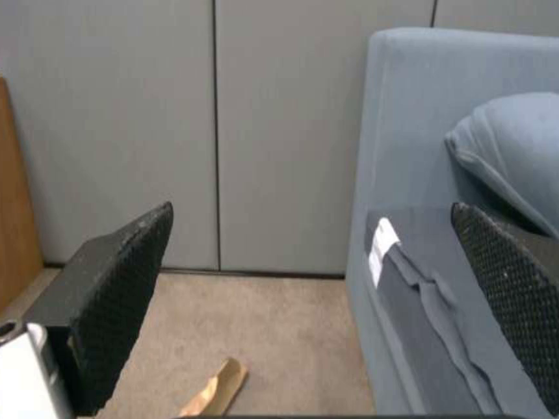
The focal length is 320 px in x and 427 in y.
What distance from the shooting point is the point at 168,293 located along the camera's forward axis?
38.20 inches

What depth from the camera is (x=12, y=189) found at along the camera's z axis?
881 millimetres

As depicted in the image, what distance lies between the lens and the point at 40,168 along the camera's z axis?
3.070ft

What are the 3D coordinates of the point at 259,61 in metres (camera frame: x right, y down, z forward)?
(-0.055, -0.295, 0.836)

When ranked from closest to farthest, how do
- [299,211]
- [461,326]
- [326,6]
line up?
[461,326] → [326,6] → [299,211]

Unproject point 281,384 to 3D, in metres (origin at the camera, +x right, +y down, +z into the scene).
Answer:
(0.003, 0.304, 0.725)

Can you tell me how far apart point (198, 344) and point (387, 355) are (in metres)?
0.479

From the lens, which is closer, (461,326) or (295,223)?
(461,326)

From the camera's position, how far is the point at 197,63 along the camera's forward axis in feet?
2.765

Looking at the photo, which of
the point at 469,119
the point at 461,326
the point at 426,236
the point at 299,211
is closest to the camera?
the point at 461,326

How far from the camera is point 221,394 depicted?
66.2cm

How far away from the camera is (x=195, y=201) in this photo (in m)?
0.976

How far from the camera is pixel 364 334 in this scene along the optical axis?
713 millimetres

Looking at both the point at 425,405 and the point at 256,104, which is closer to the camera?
the point at 425,405

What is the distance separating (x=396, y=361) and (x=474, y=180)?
1.392 feet

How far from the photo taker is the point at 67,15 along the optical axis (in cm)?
80.6

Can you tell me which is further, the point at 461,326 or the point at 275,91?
the point at 275,91

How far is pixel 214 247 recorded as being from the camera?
40.54 inches

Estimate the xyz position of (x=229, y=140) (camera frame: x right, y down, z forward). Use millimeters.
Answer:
(-146, -148, 912)

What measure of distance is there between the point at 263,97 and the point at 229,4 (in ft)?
0.629

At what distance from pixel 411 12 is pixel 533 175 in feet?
1.457

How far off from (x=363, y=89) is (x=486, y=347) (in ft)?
2.074

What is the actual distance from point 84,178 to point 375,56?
864 mm
